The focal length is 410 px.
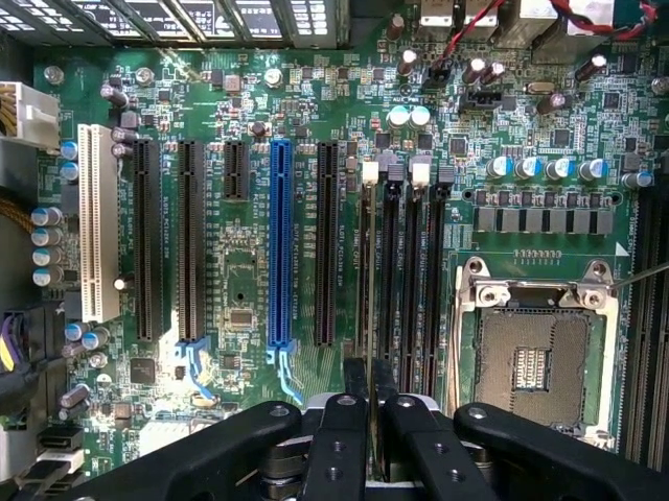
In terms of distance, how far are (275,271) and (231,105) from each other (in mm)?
77

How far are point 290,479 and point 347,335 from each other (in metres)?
0.09

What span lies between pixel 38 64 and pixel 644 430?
0.32 meters

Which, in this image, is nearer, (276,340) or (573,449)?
(573,449)

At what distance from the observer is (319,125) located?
7.20 inches

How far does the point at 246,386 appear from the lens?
19.3cm

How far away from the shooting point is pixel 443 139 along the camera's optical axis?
18.2cm

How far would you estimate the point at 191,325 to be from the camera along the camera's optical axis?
0.597 ft

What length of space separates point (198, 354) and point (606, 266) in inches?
7.38

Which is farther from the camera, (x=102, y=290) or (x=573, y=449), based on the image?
(x=102, y=290)

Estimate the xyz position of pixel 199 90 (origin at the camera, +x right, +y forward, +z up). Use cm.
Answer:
(-6.0, 18.3, 7.4)

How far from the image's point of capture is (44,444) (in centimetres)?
19.0

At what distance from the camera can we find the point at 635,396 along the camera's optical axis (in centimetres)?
18.8

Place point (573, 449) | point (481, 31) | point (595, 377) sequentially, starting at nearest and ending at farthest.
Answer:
point (573, 449) → point (481, 31) → point (595, 377)

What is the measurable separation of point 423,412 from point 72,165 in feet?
0.57

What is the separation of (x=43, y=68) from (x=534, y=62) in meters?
0.22

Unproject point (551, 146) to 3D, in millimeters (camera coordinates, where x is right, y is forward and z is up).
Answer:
(97, 181, 48)

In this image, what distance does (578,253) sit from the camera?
0.18 m

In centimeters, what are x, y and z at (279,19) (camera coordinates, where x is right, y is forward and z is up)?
(-2.0, 15.5, 9.0)

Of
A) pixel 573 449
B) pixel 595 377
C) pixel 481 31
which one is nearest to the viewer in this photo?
pixel 573 449

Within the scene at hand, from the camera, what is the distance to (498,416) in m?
0.10

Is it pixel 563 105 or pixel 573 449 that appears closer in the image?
pixel 573 449

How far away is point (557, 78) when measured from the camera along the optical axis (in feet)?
0.59
